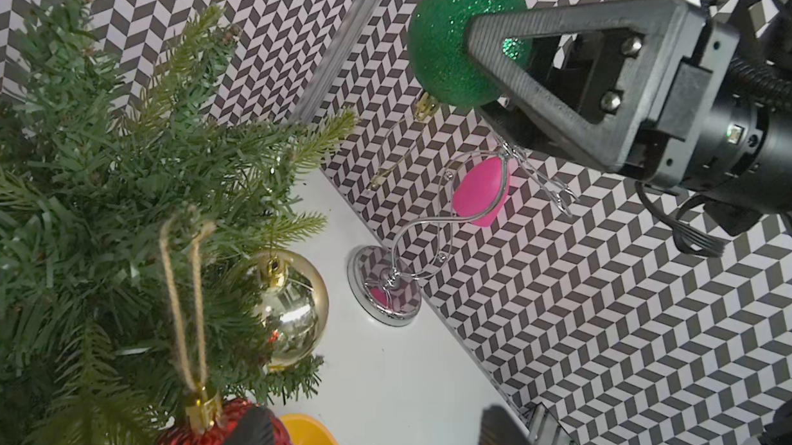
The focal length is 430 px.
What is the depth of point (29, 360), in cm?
17.7
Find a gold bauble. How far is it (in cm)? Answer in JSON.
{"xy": [291, 301], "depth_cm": 20.0}
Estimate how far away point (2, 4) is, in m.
0.424
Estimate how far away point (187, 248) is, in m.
0.135
